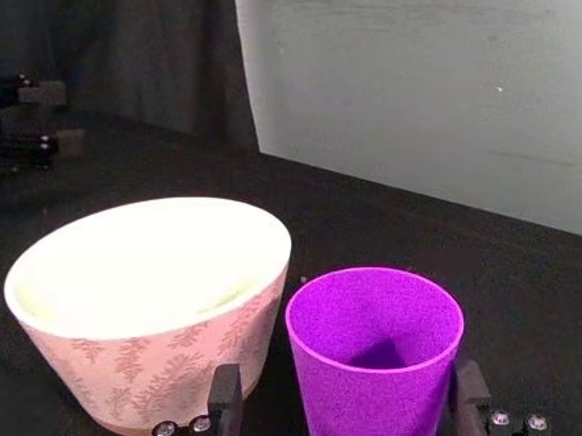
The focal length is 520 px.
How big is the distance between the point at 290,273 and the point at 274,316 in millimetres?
148

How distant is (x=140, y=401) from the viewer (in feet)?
0.733

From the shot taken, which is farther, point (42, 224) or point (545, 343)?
point (42, 224)

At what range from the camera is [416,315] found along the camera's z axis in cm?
21.6

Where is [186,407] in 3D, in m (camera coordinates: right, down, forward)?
(-0.045, 0.082, 0.232)

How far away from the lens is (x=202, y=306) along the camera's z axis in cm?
32.7

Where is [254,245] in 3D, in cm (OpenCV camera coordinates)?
(-2.0, 1.5, 29.6)

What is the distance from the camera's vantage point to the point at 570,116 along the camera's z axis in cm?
64.3

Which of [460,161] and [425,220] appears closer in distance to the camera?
[425,220]

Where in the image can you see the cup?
(374, 365)

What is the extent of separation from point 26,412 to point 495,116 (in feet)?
2.139

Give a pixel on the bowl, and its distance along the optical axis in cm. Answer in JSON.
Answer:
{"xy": [141, 306], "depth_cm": 31.6}

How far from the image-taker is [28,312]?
23.3 cm

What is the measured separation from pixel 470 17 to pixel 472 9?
1.0 centimetres

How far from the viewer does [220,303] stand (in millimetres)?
322

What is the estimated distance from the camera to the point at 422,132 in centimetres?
79.5

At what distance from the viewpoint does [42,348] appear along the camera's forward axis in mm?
219

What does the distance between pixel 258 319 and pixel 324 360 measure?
2.46 inches

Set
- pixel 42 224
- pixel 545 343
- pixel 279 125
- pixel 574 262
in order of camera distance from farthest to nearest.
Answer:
pixel 279 125, pixel 42 224, pixel 574 262, pixel 545 343
